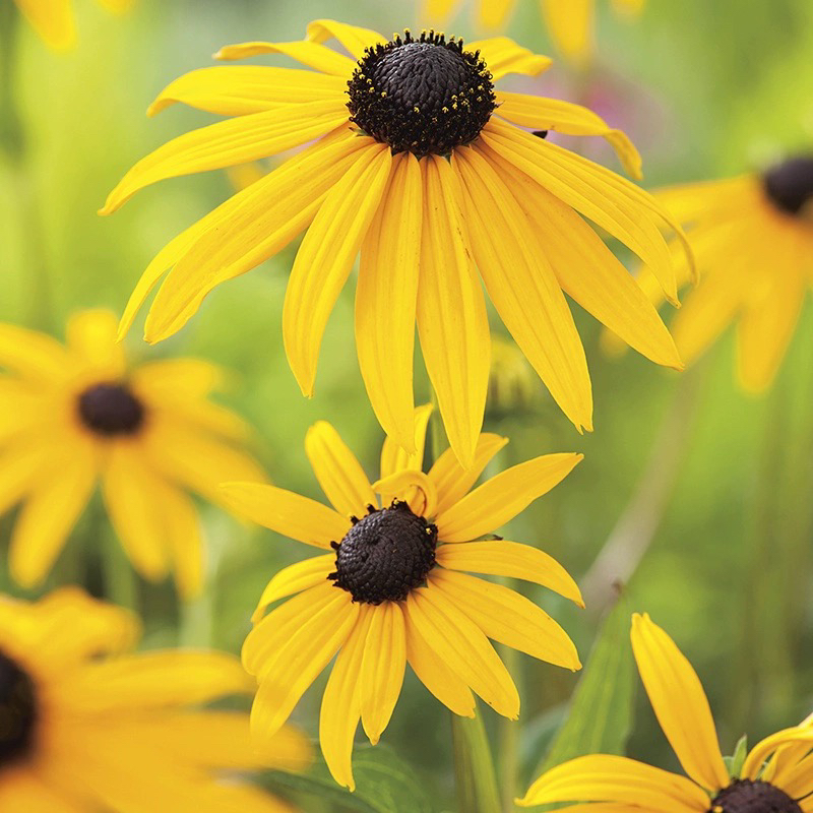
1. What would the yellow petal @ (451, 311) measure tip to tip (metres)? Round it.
approx. 0.04 m
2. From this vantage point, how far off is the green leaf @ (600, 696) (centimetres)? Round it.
approx. 25 cm
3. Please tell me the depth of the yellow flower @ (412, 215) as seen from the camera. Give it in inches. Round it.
approx. 9 in
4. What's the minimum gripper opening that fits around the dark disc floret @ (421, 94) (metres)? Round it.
approx. 0.02 m
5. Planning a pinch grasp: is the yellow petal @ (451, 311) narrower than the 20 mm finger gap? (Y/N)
Y
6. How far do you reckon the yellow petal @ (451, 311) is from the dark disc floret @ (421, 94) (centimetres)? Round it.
approx. 3 cm
